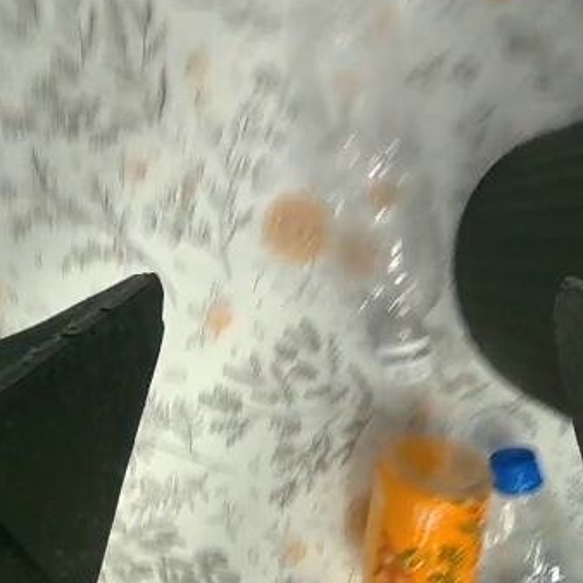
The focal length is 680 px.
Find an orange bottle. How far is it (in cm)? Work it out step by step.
Location: (423, 532)
Edges: (367, 517), (482, 533)
Apparent size = sqrt((482 - 367)**2 + (533 - 517)**2) = 116 px
True size ~ 6.1 cm
Distance from the camera = focal length * true size / apparent size = 680 * 6.1 / 116 = 35.8 cm
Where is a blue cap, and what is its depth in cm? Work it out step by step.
Location: (516, 471)
Edges: (512, 447), (521, 494)
Apparent size = sqrt((521 - 512)**2 + (494 - 447)**2) = 48 px
True size ~ 2.7 cm
Distance from the camera = focal length * true size / apparent size = 680 * 2.7 / 48 = 38.3 cm
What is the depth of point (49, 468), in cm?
9.7
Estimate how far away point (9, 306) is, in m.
0.341
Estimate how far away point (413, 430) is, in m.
0.413
